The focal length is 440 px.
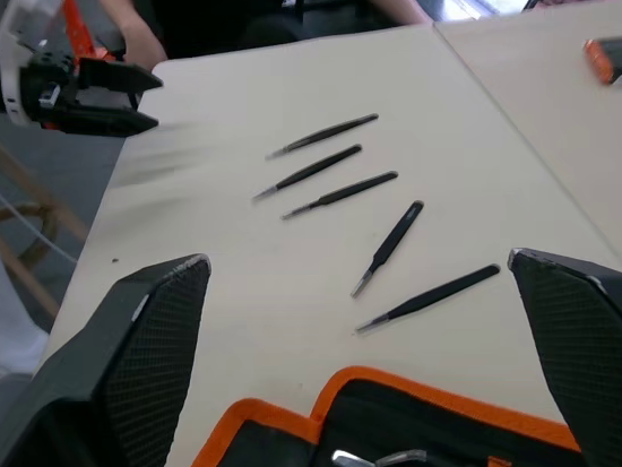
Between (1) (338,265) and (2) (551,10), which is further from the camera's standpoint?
(2) (551,10)

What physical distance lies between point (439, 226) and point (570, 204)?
4.25 inches

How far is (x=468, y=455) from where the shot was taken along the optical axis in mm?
213

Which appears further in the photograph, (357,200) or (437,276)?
(357,200)

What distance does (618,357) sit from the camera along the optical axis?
66mm

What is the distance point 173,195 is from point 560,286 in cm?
38.0

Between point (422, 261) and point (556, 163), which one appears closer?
point (422, 261)

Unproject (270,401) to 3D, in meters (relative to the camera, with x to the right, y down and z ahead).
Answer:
(-0.023, 0.098, 0.258)

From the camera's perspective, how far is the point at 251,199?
15.67 inches

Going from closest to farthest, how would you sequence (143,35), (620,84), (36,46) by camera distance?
1. (36,46)
2. (620,84)
3. (143,35)

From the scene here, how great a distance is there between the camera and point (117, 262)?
1.187 feet

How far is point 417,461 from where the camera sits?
0.21m

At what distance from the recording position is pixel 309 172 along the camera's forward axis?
16.10 inches

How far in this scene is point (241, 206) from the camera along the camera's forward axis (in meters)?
0.39

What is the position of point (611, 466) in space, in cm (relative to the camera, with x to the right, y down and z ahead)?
(4.7, 3.7, 6.8)

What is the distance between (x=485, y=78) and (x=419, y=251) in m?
0.30

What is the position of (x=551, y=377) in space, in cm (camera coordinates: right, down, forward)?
(4.8, 2.8, 8.6)

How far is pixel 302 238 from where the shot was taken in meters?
0.36

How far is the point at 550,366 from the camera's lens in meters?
0.09

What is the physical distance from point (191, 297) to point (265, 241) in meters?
0.27

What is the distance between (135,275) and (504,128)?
0.44 metres

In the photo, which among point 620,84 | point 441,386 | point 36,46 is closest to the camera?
point 441,386

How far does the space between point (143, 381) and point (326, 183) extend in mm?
344
